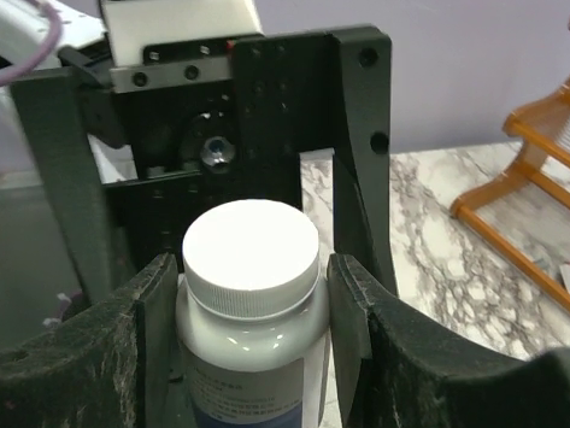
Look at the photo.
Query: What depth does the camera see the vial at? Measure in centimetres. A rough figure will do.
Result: That's 12 cm.
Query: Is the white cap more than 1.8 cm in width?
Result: yes
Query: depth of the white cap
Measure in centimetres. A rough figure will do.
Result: Somewhere near 13 cm.
